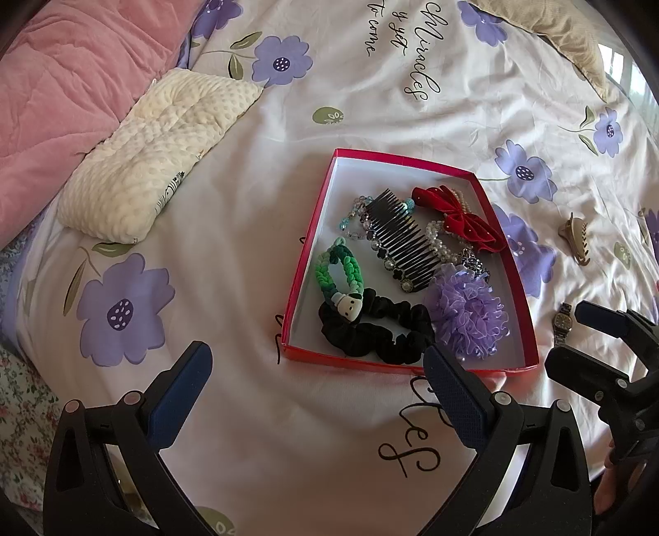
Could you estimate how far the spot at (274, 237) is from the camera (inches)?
The spot at (274, 237) sits about 10.5 inches away.

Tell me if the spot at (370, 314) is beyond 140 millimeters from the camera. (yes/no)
Yes.

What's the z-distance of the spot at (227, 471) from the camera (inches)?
The camera is 5.6 inches from the spot at (227, 471).

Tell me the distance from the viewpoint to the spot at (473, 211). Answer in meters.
Maybe 0.283 meters.

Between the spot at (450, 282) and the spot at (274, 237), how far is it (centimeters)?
Approximately 17.9 centimeters.

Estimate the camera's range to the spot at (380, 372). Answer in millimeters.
I'd estimate 162 millimeters.

